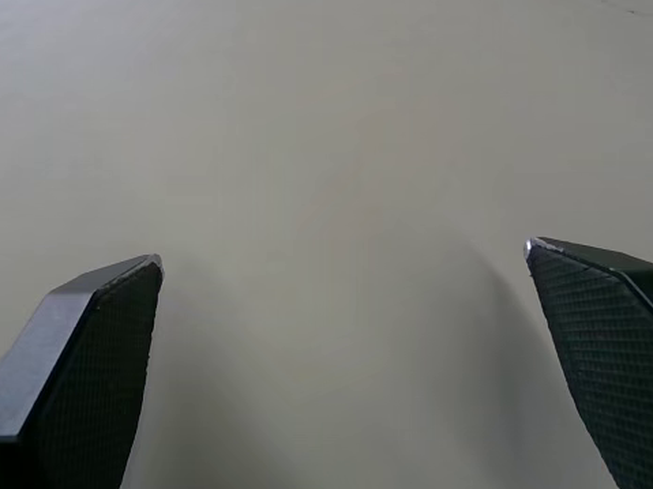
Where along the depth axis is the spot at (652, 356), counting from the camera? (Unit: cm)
6.9 centimeters
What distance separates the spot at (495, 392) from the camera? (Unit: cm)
10.4 centimeters
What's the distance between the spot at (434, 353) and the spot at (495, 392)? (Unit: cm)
1.3 centimeters
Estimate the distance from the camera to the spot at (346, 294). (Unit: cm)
11.2 centimeters
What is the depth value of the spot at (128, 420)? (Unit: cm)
8.2 centimeters
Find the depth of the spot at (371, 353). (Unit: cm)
10.7 centimeters
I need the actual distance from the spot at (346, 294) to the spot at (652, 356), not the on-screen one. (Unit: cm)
5.6 centimeters
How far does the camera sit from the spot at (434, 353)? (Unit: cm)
10.8 centimeters
